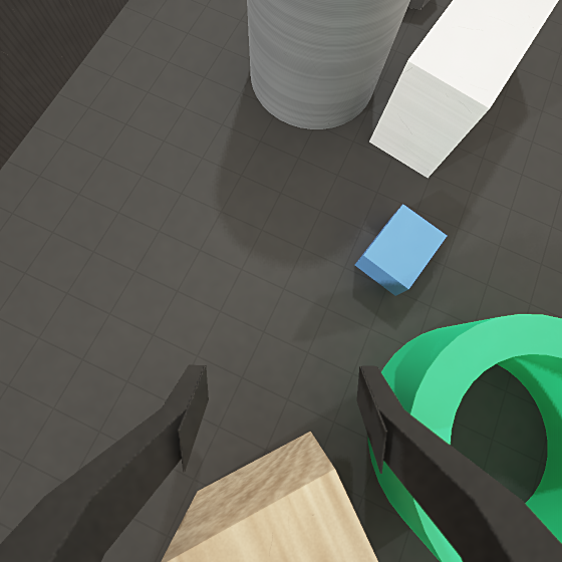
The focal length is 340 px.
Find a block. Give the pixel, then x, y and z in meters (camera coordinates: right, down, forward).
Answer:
[400, 251], at (0.061, -0.015, 0.170)

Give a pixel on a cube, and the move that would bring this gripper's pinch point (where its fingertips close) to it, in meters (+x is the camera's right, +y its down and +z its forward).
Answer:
[274, 514], offset (-0.003, 0.030, -0.035)

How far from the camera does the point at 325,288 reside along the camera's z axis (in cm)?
18.2

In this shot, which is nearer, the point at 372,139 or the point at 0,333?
the point at 0,333

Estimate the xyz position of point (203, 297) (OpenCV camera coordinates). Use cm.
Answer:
(-4.1, 0.9, 17.8)

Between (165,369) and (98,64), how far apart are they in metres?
0.191

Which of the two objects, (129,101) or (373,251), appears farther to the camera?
(129,101)

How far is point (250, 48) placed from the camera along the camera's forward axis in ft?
0.609

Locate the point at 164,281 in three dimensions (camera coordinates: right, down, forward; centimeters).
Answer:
(-6.2, 0.0, 17.9)

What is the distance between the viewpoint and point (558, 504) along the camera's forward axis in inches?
5.91

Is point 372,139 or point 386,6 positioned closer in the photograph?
point 386,6

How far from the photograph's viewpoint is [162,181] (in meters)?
0.192

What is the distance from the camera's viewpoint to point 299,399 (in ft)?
0.552

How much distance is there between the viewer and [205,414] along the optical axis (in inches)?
6.49

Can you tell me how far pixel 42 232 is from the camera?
0.598ft

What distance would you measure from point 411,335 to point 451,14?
15.5cm

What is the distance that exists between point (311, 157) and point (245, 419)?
15.0 cm

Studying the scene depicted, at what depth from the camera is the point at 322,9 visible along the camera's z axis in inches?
5.34

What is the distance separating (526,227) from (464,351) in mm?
115
